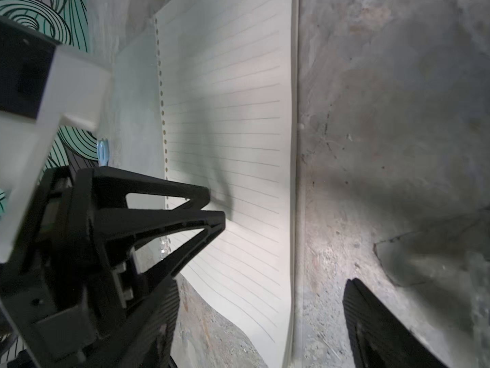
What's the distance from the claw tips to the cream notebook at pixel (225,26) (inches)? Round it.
About 6 inches
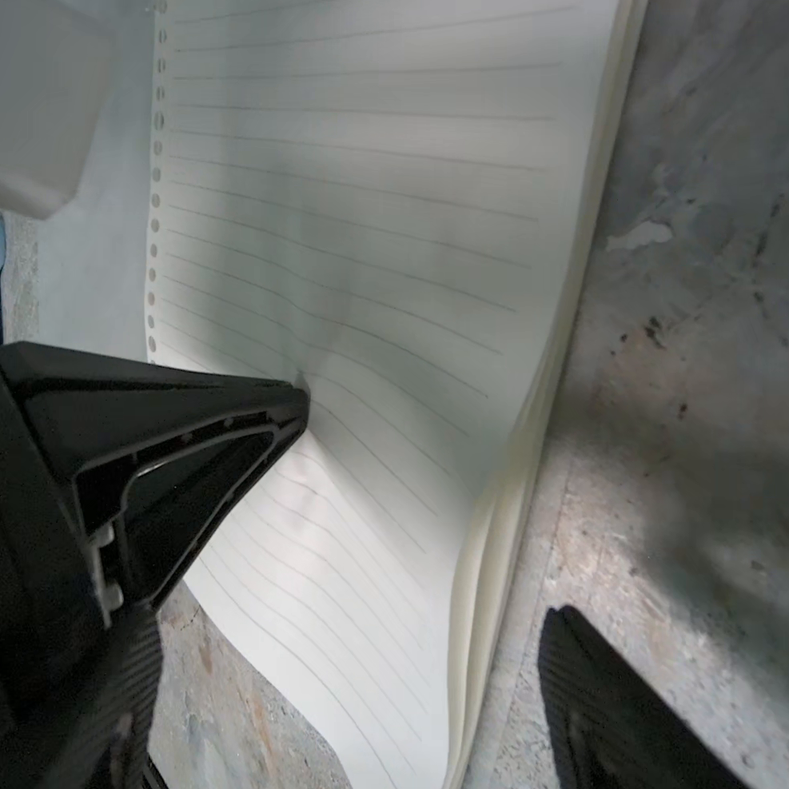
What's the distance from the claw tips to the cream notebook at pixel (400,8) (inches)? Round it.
About 5 inches
